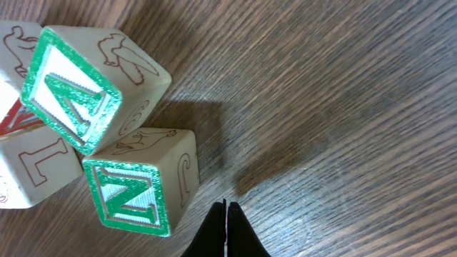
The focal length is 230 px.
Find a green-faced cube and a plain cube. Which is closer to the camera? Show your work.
Green-faced cube: pixel (96, 85), depth: about 6.5 cm
Plain cube: pixel (19, 33), depth: about 8.5 cm
Depths: 6.5 < 8.5
Closer: green-faced cube
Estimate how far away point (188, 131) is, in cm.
9.5
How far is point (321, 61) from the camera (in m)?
0.076
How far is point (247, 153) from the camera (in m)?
0.095
